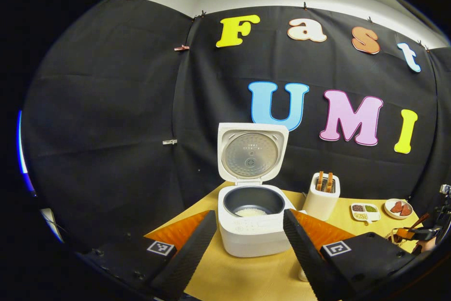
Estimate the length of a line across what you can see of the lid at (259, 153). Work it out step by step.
True span ≈ 24.7 cm
Opposite edges: (217, 151), (284, 155)
Apparent span = √((284 - 217)² + (155 - 151)²) = 67 px
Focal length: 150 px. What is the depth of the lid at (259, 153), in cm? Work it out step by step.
Depth = focal length × true span / apparent span = 150 × 24.7 / 67 = 55.3 cm
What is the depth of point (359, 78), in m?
0.62
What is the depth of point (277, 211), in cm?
49.1
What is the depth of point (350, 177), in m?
0.75
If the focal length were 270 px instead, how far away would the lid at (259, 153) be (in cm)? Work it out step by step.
Depth = focal length × true span / apparent span = 270 × 24.7 / 67 = 99.5 cm
